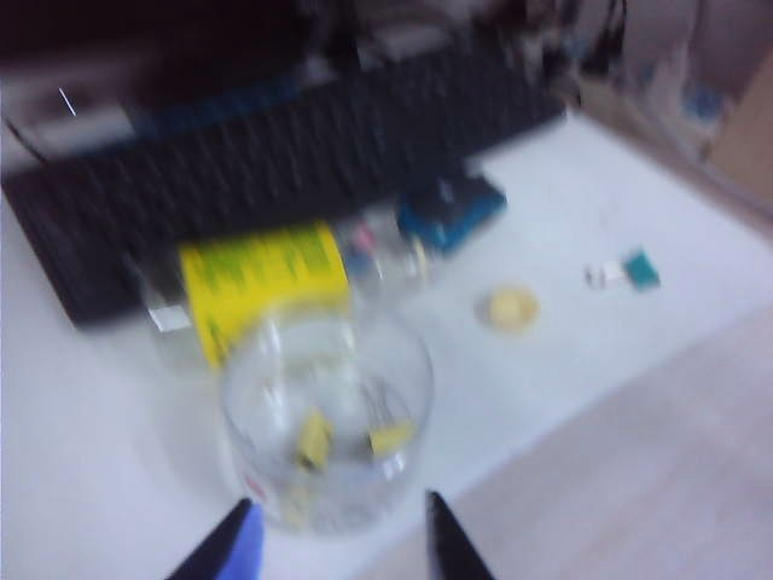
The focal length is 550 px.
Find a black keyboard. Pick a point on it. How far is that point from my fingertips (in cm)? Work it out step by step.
Where the fingertips would meet: at (343, 511), depth ≈ 9.5 cm
Black keyboard: at (326, 154), depth ≈ 41.6 cm
Ahead = object depth - fingertip depth = 41.6 - 9.5 = 32.1 cm
Right of the fingertips ≈ -4.4 cm
Down from the fingertips ≈ -14.2 cm
Total distance = sqrt(ahead^2 + right^2 + down^2) = sqrt(32.1^2 + (-4.4)^2 + (-14.2)^2) = 35.4 cm
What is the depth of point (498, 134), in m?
0.471
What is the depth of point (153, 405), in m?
0.306
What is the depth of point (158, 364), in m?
0.323
